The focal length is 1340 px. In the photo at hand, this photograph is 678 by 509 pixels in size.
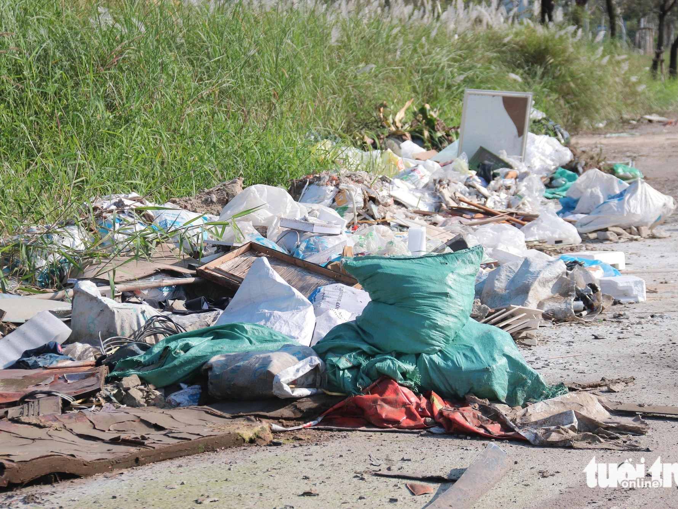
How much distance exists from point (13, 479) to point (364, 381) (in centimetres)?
191

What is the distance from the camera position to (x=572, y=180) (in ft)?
54.7

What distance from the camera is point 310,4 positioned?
19014 mm

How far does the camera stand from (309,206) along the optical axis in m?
10.9

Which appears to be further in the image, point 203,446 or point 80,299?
point 80,299

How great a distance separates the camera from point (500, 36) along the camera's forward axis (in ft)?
85.1

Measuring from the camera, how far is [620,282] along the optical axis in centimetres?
939

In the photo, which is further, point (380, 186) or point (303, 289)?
point (380, 186)

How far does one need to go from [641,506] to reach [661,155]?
20.2 metres

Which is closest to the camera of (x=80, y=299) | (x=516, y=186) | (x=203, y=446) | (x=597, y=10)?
(x=203, y=446)

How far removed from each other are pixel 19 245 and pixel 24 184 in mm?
1271

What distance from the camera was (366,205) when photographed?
472 inches

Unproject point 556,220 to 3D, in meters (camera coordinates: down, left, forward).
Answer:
(-0.32, -2.09, 12.84)

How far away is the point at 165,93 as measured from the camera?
1298cm

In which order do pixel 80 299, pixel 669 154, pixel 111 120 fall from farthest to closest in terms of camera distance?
pixel 669 154 → pixel 111 120 → pixel 80 299

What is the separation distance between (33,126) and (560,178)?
7.31 m

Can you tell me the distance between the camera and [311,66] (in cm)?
1648

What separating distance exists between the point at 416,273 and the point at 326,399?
0.76 meters

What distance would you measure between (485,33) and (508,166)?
10024 mm

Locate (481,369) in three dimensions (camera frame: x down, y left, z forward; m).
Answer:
(0.50, -0.62, 5.86)

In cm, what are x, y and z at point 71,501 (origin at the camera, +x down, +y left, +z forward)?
(80, 86, 432)

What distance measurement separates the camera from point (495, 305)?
28.4 feet

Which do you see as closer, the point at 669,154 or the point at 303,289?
the point at 303,289
